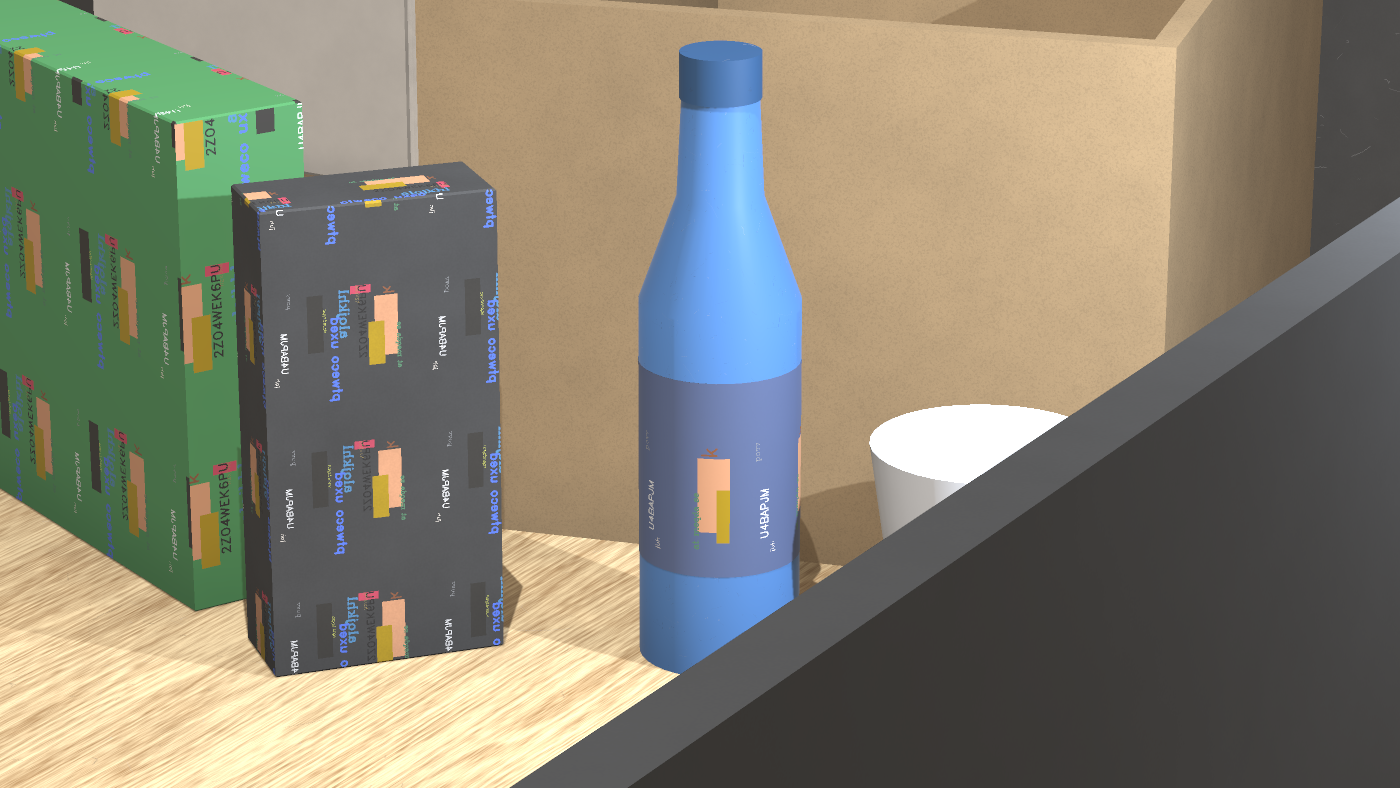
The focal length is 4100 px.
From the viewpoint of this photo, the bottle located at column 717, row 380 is 1.5 m away.
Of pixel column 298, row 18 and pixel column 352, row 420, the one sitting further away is pixel column 298, row 18.
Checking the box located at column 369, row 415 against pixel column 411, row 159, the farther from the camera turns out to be pixel column 411, row 159.
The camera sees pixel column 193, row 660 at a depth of 1.5 m.
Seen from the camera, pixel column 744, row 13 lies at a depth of 1.6 m.
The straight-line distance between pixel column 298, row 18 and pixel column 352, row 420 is 2.8 m.
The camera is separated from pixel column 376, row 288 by 1.5 m.
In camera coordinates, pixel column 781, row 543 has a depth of 1.5 m.
